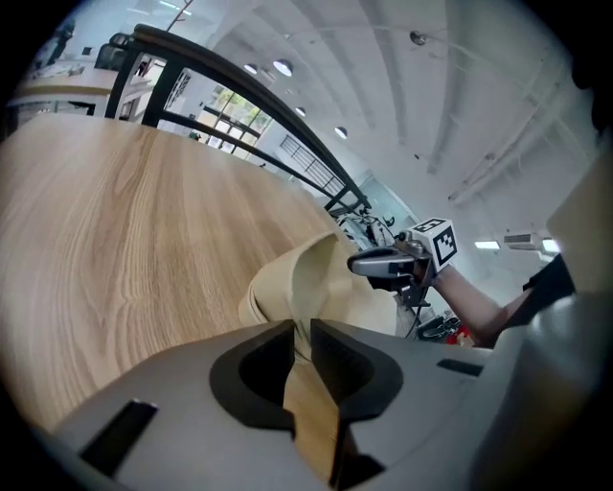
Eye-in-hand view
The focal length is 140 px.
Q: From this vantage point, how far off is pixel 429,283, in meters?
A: I'd say 0.198 m.
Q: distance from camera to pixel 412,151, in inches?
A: Pixel 412,151 sits about 145.9 in away.
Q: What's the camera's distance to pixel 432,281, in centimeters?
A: Maybe 19.7 cm.
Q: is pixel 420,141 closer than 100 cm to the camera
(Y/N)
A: N
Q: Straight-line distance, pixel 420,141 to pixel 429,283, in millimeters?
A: Close to 5434 mm.
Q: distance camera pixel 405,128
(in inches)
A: Its depth is about 124.4 in.
